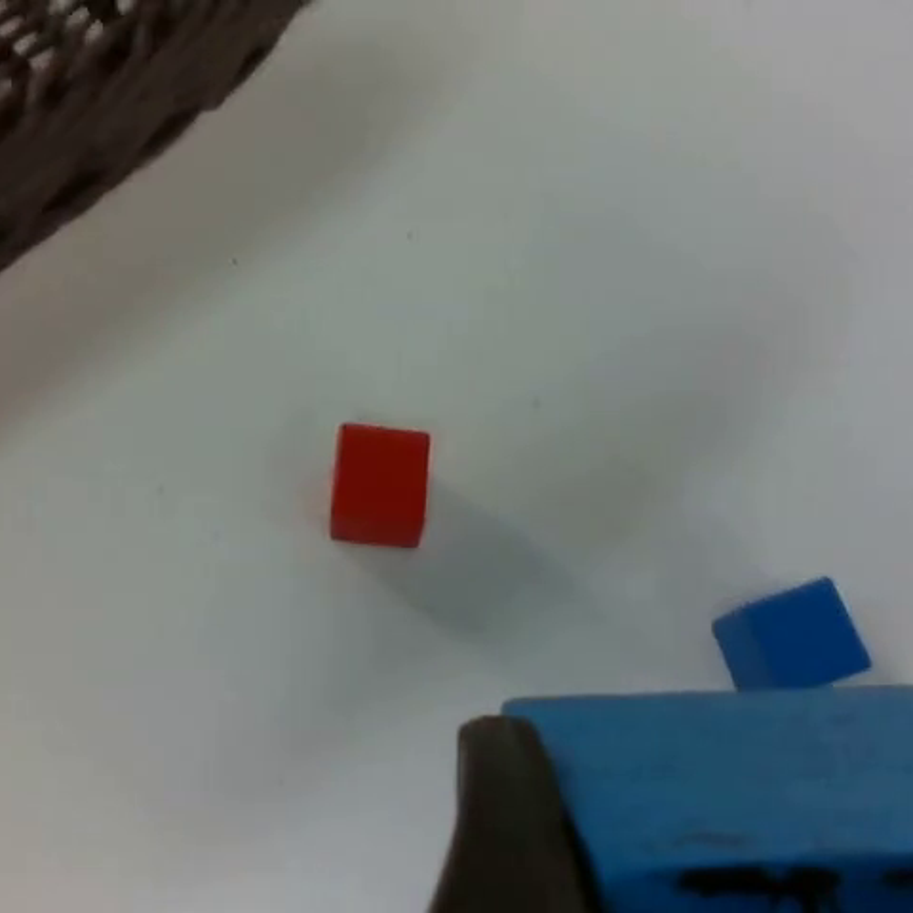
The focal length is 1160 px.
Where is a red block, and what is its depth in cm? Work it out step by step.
Position in the image: (383, 485)
Opposite edges: (374, 544), (387, 427)
Size in pixels = √((387 - 374)² + (544 - 427)²) = 118 px
Physical size ≈ 3.8 cm
Distance from the camera = focal length × physical size / size in pixels = 1160 × 3.8 / 118 = 37.4 cm
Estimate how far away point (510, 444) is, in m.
0.38
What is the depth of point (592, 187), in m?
0.42
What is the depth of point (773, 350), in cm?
40.1
